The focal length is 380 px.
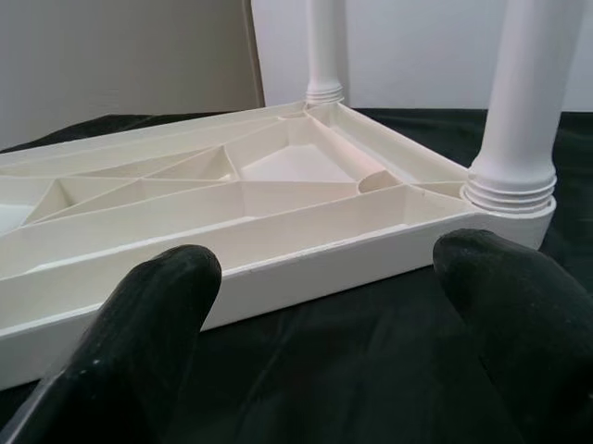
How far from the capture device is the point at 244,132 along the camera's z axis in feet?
1.226

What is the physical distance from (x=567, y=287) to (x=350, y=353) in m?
0.121

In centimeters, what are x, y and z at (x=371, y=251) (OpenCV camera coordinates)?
(3.8, 1.8, 19.2)

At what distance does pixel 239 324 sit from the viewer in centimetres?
19.2

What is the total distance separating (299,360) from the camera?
0.171 meters

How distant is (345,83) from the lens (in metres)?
0.510

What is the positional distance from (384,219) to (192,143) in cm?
21.2

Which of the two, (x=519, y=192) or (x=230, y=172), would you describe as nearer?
(x=519, y=192)

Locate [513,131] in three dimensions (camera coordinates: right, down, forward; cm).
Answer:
(10.8, -4.2, 18.6)

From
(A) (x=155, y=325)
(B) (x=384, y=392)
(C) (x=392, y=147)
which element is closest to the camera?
(A) (x=155, y=325)

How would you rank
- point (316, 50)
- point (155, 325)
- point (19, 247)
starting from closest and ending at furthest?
point (155, 325)
point (19, 247)
point (316, 50)

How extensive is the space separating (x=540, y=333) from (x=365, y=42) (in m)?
0.483

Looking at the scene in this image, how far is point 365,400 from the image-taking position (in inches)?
5.96

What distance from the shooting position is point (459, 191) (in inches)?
8.89

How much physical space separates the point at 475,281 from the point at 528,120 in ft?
0.457

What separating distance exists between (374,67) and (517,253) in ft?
1.513

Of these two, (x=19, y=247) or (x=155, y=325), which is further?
(x=19, y=247)

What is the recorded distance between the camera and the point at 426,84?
0.464 metres

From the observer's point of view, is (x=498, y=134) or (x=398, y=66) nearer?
(x=498, y=134)

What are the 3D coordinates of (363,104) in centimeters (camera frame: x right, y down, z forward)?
(9.1, -15.3, 50.8)

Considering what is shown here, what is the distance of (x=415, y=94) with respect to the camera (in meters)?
0.474

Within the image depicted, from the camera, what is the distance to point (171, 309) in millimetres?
72

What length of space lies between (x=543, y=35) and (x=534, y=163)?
0.059 m
